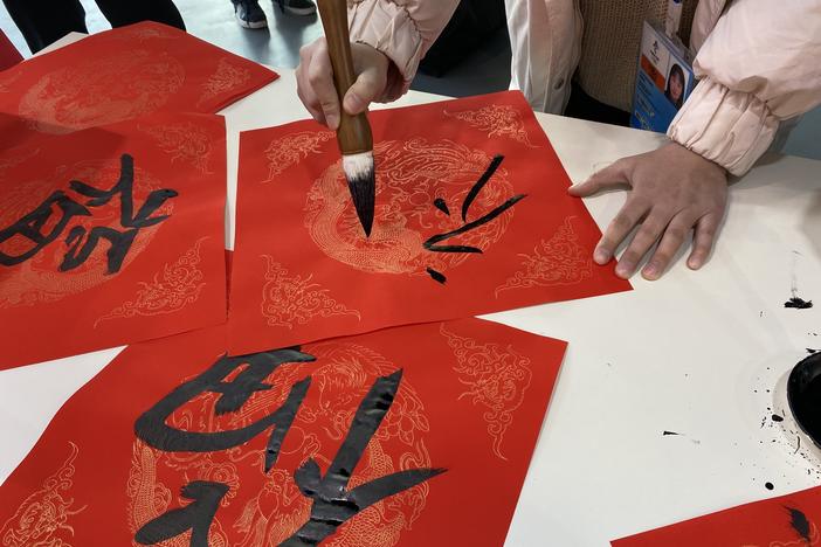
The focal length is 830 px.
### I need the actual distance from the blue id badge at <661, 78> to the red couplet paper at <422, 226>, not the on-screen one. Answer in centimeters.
30.6 centimeters

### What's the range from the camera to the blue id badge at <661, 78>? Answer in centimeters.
86.3 centimeters

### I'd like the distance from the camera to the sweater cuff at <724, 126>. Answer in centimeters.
75.8 centimeters

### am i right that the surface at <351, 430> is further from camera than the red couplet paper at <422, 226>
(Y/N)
N

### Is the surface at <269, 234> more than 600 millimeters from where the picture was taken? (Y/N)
Y

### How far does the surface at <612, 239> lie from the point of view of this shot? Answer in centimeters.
73.3 centimeters

